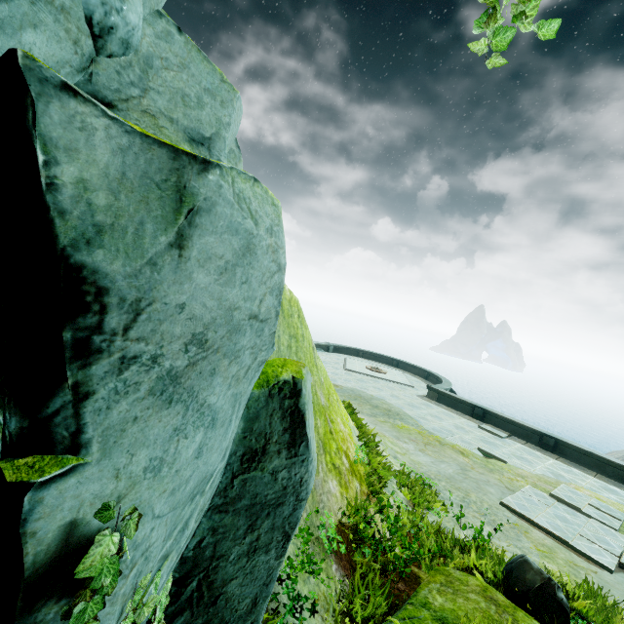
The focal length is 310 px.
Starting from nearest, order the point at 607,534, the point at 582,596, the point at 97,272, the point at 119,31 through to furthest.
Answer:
the point at 97,272
the point at 119,31
the point at 582,596
the point at 607,534

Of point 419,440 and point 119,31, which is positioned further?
point 419,440

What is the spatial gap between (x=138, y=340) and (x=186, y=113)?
76.9 inches

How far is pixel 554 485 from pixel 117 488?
47.4ft

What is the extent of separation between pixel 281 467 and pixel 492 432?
1832cm

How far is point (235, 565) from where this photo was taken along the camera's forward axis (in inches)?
119

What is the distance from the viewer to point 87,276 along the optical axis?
1.51 metres

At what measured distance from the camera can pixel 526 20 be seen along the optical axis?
181cm

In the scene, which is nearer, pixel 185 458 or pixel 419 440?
pixel 185 458

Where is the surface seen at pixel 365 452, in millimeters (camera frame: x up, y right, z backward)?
(-3187, 1202, -7059)

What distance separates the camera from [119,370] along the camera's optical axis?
5.57 feet

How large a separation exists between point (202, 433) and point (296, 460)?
1.40 meters

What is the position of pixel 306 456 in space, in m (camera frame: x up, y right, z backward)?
(-1.56, -0.06, -3.36)

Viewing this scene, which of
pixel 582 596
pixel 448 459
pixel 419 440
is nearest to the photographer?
pixel 582 596

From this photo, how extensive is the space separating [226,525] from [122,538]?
1479mm

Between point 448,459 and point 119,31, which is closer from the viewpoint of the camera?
point 119,31

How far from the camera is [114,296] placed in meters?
1.60

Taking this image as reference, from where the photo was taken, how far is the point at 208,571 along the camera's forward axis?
2900mm

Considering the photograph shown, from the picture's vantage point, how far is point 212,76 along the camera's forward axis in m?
2.74

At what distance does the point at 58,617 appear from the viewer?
5.20 feet

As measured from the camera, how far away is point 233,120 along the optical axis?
2.99m

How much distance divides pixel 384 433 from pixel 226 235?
11.6 meters

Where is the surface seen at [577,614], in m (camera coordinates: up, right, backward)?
(-4.32, 3.79, -4.45)
